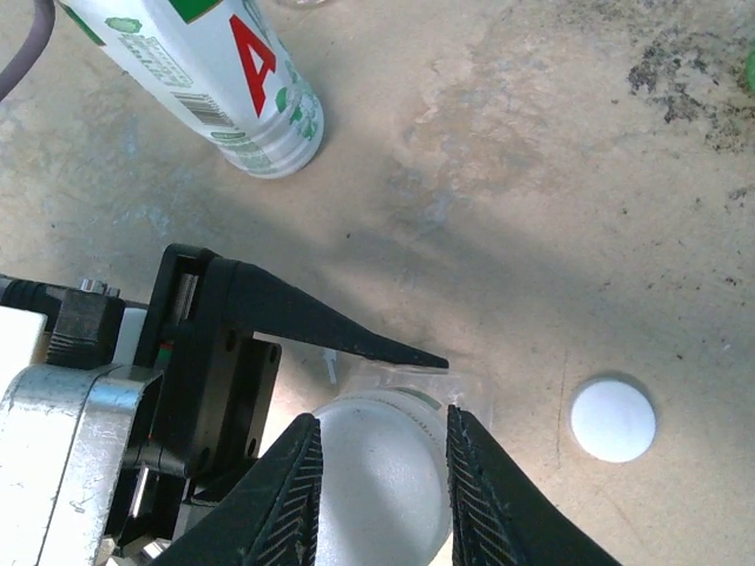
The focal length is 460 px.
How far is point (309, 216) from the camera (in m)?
0.287
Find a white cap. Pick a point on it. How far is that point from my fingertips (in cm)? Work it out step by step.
Where the fingertips would meet: at (384, 437), depth ≈ 9.6 cm
White cap: at (611, 413), depth ≈ 22.6 cm
Forward = object depth − fingertip depth = 22.6 − 9.6 = 13.0 cm
Right of the fingertips ≈ 11.4 cm
Down from the fingertips ≈ 3.3 cm
Straight-line distance = √(forward² + right² + down²) = √(13.0² + 11.4² + 3.3²) = 17.6 cm
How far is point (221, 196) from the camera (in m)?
0.302
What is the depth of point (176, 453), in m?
0.143
